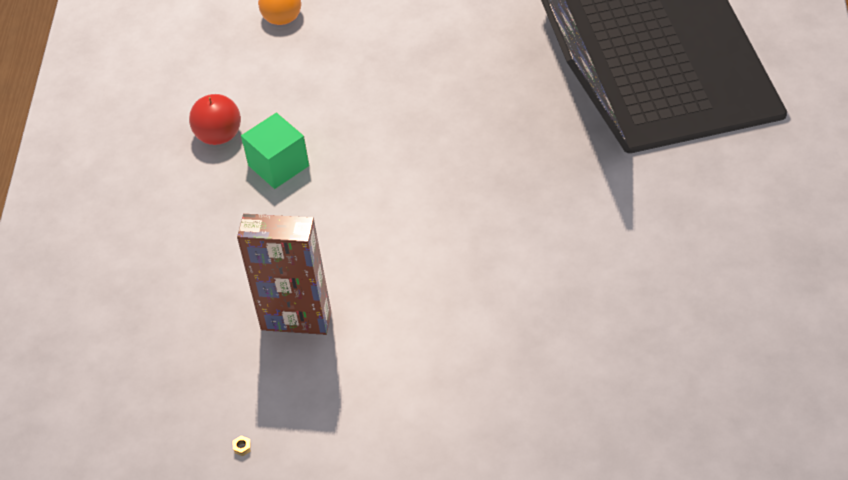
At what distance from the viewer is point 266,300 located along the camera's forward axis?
73.94 inches

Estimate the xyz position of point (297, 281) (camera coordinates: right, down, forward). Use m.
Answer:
(-0.152, 0.050, 1.839)

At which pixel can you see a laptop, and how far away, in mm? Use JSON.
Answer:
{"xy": [665, 68], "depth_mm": 2156}

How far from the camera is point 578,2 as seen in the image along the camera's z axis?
225.2 centimetres

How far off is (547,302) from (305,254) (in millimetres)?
330

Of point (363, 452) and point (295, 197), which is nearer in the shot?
point (363, 452)

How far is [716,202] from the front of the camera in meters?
2.01

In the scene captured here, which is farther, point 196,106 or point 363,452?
point 196,106

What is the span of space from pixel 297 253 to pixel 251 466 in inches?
10.15

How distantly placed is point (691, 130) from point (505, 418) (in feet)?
1.69

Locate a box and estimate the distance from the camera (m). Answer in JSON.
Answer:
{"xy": [285, 273], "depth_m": 1.829}

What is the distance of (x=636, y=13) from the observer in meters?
2.23

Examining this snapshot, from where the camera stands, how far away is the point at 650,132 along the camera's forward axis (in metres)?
2.08

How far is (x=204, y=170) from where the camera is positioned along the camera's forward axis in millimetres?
2108

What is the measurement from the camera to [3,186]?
3.31 m

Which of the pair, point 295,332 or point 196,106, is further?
point 196,106

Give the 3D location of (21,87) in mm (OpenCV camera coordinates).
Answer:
(-918, -348, 3498)

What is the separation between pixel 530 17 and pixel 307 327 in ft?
2.07

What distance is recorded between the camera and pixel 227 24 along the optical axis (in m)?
2.29
